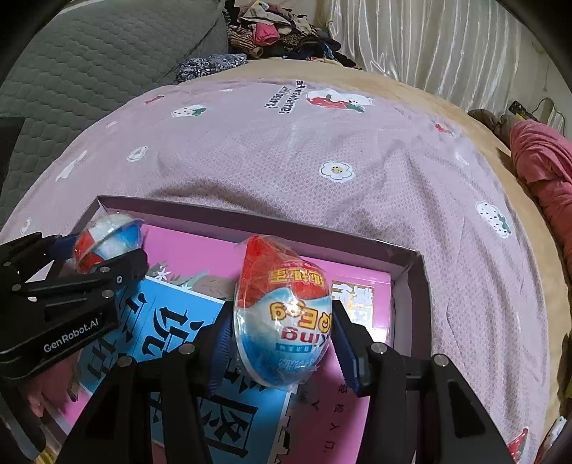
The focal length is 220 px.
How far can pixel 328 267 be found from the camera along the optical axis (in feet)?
0.508

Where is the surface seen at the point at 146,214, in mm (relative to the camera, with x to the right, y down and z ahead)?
(-126, -32, 171)

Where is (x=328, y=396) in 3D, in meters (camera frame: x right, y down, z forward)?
(0.027, 0.088, 0.108)

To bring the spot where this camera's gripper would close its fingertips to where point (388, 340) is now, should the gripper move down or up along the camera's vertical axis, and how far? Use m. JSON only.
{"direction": "down", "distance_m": 0.024}

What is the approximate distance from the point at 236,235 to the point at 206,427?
5.42 inches

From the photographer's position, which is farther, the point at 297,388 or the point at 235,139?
the point at 235,139

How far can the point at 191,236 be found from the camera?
17.0 centimetres

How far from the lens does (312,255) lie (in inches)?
6.25

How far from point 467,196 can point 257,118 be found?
32.0cm

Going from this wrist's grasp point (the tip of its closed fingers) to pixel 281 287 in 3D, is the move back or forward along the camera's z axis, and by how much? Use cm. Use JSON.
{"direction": "back", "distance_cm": 3.7}

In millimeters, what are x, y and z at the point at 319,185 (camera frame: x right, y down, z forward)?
(33, -60, 198)

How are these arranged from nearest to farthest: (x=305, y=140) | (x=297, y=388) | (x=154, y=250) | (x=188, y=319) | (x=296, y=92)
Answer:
(x=297, y=388), (x=188, y=319), (x=154, y=250), (x=305, y=140), (x=296, y=92)

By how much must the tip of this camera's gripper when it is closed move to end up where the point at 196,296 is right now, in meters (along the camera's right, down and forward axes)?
(-0.062, -0.004, 0.013)

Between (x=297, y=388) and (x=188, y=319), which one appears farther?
(x=188, y=319)

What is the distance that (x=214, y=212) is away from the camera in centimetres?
15.5

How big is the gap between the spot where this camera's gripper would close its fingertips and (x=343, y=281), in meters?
0.047

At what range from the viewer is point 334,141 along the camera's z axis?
247 mm

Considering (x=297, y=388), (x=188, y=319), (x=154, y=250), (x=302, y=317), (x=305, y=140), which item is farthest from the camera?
(x=305, y=140)

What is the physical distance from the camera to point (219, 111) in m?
0.309

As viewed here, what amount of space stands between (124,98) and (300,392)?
91.8cm

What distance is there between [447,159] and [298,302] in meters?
0.348

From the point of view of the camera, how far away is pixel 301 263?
10.4 centimetres

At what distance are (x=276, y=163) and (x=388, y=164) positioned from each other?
129mm

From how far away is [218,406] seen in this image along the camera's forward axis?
10.3 centimetres

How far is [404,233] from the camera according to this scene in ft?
0.552

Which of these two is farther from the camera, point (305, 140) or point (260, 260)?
point (305, 140)

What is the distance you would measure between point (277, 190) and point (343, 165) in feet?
0.268
